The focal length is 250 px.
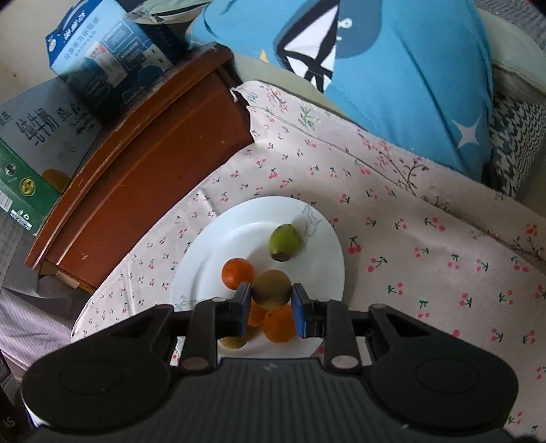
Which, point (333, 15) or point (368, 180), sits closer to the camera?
point (333, 15)

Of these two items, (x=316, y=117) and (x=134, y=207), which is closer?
(x=316, y=117)

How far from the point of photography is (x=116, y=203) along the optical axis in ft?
1.132

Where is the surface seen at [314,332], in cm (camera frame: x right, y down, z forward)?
(1.8, 4.2, 9.6)

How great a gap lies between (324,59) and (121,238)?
402 millimetres

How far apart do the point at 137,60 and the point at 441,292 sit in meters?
0.597

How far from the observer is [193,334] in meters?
0.071

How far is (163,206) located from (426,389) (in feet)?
1.366

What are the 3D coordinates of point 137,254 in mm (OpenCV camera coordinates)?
(-226, 43, 393)

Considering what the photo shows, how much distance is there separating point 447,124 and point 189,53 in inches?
17.55

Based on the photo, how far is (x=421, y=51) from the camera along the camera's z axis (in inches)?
3.22

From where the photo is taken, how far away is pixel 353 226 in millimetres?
234

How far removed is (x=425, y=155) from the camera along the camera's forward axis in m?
0.130

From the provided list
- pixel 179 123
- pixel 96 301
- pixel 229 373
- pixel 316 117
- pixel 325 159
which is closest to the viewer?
pixel 229 373

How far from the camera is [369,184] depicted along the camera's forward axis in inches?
8.57

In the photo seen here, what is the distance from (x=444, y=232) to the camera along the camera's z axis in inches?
6.40

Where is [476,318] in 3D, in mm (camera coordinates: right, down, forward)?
(153, 66, 132)

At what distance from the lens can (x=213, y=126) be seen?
1.154 feet

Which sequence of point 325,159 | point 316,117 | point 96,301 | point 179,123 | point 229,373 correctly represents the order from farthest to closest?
point 96,301
point 179,123
point 325,159
point 316,117
point 229,373

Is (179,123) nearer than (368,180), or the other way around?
(368,180)

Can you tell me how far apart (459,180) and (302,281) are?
0.155 meters

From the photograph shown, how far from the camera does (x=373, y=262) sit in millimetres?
203

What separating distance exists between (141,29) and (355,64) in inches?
18.01
